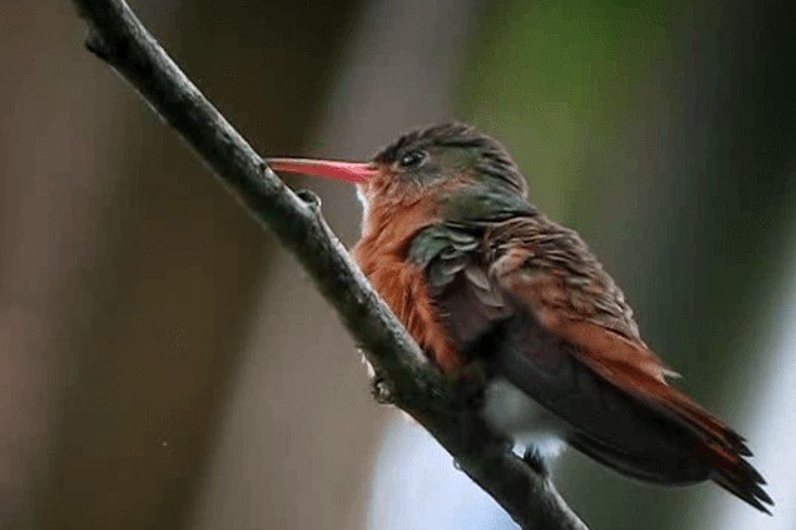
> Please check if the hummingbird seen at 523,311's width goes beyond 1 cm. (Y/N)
Y
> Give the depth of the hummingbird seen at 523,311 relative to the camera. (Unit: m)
0.320 m
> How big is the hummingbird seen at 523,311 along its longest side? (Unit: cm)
9.3 cm
